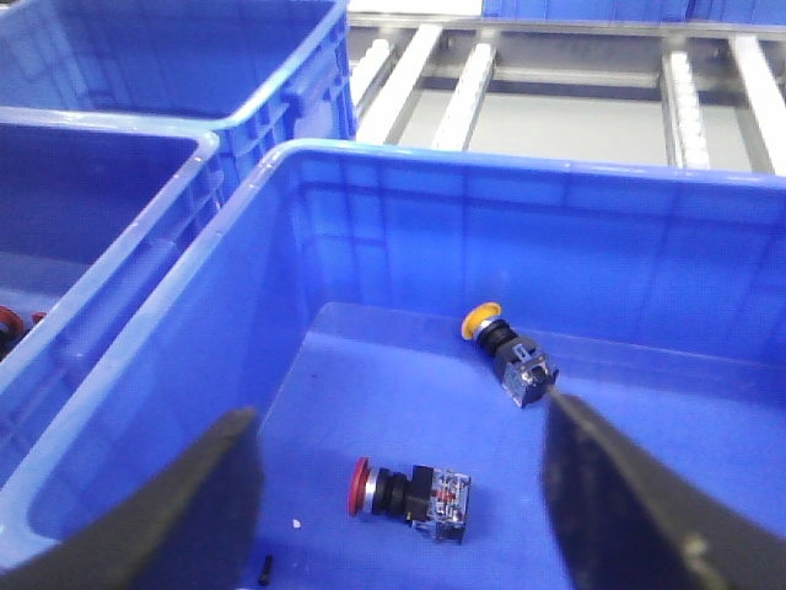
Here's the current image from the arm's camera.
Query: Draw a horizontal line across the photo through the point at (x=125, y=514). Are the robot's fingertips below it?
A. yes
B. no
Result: B.
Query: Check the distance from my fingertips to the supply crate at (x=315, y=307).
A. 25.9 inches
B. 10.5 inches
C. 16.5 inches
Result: C.
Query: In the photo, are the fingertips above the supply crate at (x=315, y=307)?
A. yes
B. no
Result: B.
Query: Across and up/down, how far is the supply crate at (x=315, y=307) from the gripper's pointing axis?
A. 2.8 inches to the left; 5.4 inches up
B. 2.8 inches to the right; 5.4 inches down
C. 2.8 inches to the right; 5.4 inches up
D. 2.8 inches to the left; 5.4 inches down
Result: D.
